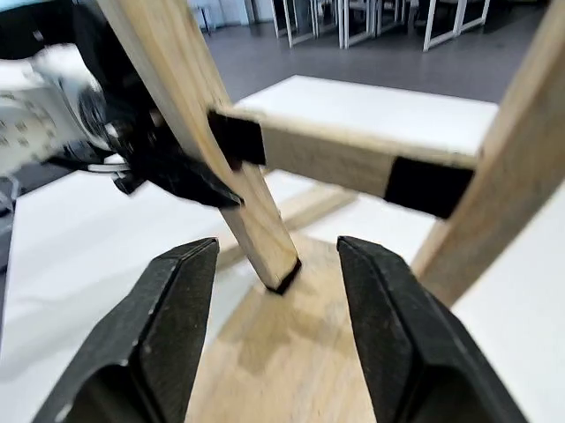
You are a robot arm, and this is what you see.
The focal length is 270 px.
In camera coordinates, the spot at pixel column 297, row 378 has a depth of 18.3 cm.
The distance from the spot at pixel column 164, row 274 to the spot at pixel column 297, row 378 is 15.0 cm.
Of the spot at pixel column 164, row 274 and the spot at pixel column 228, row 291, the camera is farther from the spot at pixel column 228, row 291.
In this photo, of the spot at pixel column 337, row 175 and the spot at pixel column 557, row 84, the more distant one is the spot at pixel column 337, row 175.
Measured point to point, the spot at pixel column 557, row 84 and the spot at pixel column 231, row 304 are 24.6 cm apart.
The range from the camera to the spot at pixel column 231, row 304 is 25.4 cm.
